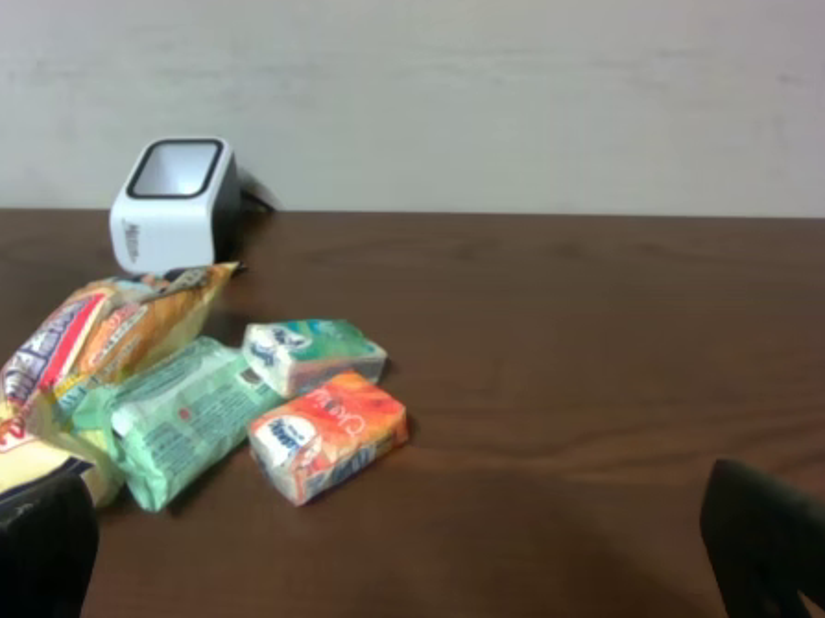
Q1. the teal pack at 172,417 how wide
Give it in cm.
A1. 6.3 centimetres.

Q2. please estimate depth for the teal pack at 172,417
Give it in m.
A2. 0.304 metres.

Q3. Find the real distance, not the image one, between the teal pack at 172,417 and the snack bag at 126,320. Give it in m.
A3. 0.065 metres.

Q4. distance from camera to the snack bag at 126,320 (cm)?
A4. 33.0 centimetres.

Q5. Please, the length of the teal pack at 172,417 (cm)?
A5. 8.9 centimetres.

